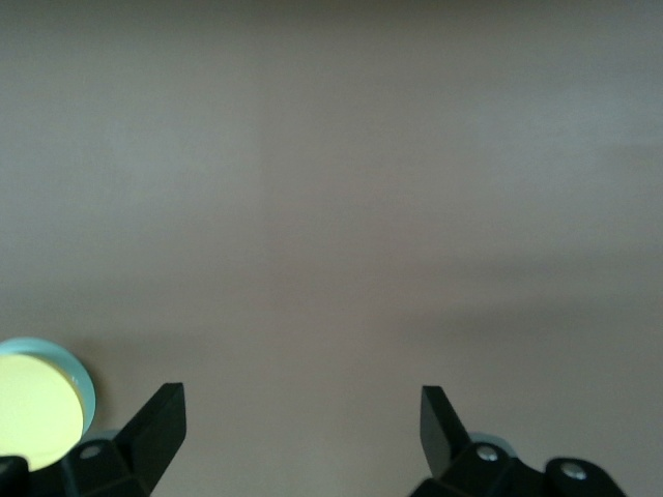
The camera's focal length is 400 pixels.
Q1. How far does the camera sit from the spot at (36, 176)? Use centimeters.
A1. The spot at (36, 176) sits about 55.2cm away.

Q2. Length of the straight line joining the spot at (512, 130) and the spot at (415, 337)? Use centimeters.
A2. Approximately 31.0cm.

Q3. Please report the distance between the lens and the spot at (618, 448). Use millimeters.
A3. About 581mm from the camera.

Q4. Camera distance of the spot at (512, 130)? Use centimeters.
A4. Estimated at 53.3cm.

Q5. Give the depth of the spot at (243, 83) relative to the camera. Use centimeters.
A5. Around 53.1cm.

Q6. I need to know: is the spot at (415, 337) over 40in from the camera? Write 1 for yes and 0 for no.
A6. 0

